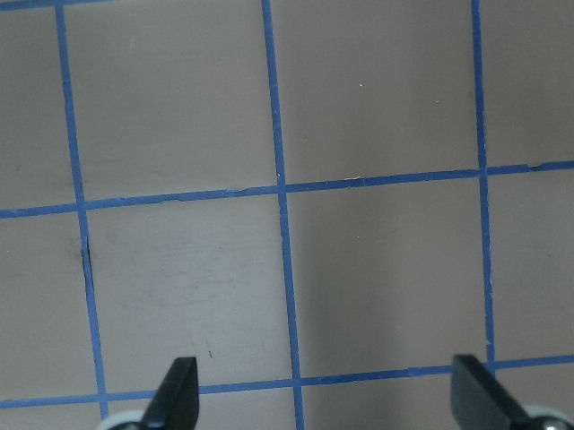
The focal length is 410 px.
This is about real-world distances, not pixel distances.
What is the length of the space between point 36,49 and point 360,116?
39.0 centimetres

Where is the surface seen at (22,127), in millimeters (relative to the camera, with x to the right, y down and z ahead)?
(-319, -103, 491)

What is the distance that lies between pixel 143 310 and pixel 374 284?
283 millimetres

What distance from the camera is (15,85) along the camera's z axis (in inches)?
19.20

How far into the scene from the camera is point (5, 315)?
0.506 meters

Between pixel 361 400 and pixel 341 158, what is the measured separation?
0.986 ft

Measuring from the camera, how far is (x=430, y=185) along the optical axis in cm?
49.7

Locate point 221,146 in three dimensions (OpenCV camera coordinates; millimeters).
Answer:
(-82, -81, 493)

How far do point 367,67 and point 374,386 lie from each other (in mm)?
387

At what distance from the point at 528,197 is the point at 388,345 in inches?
9.69

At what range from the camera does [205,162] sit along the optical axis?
0.495 m

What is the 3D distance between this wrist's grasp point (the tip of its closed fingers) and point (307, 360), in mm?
371

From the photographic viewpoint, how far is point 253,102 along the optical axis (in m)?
0.490

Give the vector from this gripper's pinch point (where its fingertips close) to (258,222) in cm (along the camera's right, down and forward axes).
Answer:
(-5.1, -4.8, 33.9)

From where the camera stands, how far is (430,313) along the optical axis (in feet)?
1.663

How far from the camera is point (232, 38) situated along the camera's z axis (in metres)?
0.485

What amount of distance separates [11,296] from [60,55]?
0.973 feet

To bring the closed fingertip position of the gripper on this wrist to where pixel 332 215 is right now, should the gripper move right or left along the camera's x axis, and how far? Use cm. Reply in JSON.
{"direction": "right", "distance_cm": 3.8}

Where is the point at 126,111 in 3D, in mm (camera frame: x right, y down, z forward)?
(-195, -122, 490)

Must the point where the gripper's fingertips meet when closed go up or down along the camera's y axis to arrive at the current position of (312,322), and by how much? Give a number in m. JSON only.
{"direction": "down", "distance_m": 0.075}

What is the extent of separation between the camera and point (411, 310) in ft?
1.663

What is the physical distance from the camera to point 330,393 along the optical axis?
51.3cm
